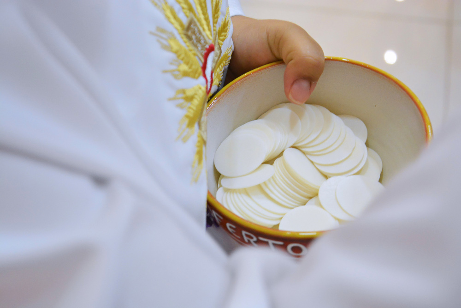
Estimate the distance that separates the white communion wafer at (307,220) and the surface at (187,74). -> ~4.2 inches.
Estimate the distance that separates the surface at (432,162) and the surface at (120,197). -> ~3.7 inches.
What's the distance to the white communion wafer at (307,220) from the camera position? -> ~9.0 inches.
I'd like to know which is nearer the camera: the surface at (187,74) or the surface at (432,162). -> The surface at (432,162).
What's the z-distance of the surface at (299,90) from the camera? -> ~9.7 inches.
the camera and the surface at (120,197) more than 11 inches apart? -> No.
